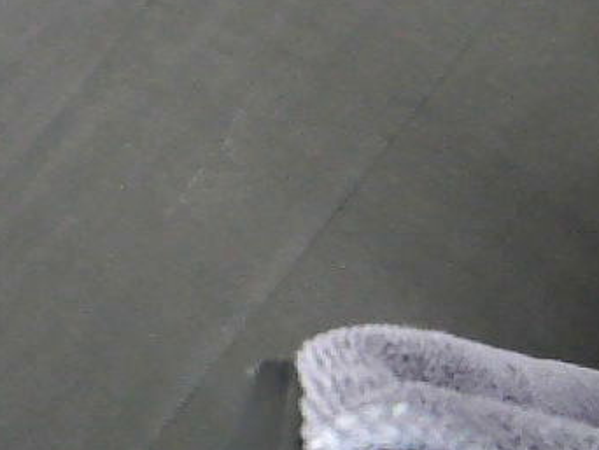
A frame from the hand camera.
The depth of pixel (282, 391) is 10.6 centimeters.
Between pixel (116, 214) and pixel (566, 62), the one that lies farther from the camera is pixel (116, 214).
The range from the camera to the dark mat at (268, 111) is 66.8 centimeters.
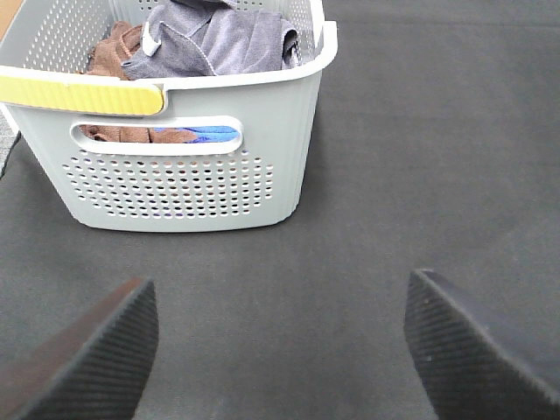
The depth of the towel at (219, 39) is 52.3 centimeters.
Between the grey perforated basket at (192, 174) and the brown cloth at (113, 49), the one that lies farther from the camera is the brown cloth.
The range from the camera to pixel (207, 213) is 40.9 centimeters.
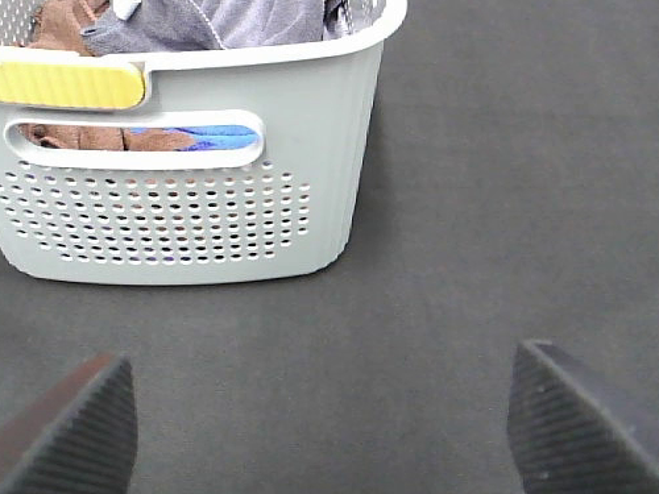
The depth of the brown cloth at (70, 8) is 50.7 centimeters.
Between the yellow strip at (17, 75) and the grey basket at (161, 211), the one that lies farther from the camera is the grey basket.
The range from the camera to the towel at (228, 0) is 51.3 centimeters.
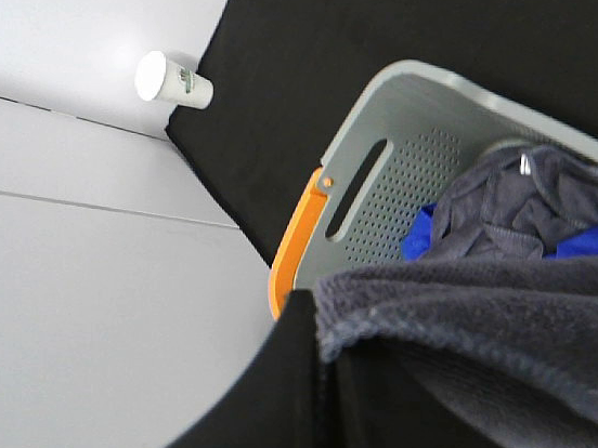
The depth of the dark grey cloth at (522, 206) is 46.3 centimeters.
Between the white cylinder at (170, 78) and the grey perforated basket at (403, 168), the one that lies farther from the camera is the white cylinder.
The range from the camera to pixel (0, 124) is 83.0 centimeters.
